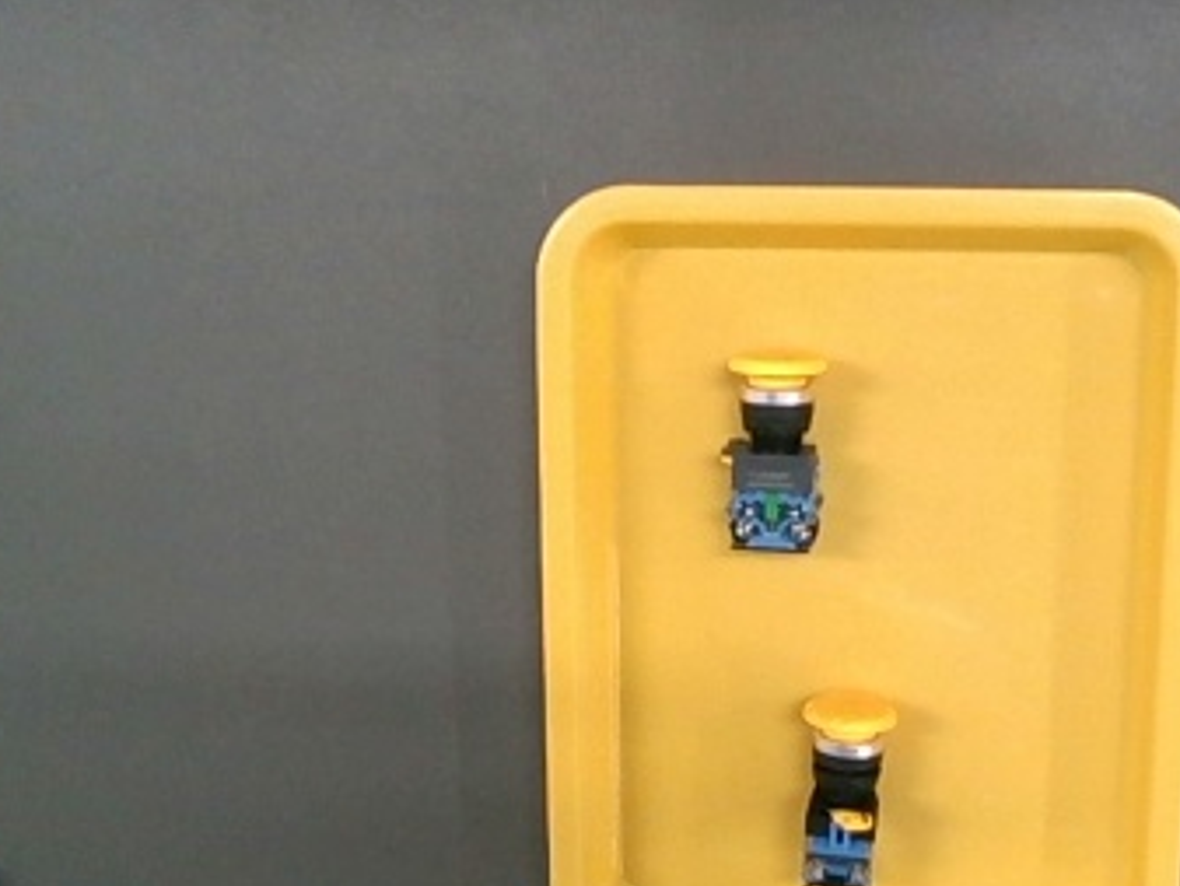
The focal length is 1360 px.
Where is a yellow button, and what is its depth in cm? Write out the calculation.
Position in the image: (845, 716)
Edges: (803, 716), (894, 716)
Size in pixels = 894 - 803 = 91 px
True size ≈ 3.8 cm
Distance = focal length * true size / size in pixels = 1360 * 3.8 / 91 = 56.8 cm
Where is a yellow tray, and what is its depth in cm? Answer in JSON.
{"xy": [1017, 337], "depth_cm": 55.3}
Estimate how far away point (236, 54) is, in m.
0.571
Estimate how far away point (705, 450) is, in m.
0.574
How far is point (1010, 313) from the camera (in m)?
0.551
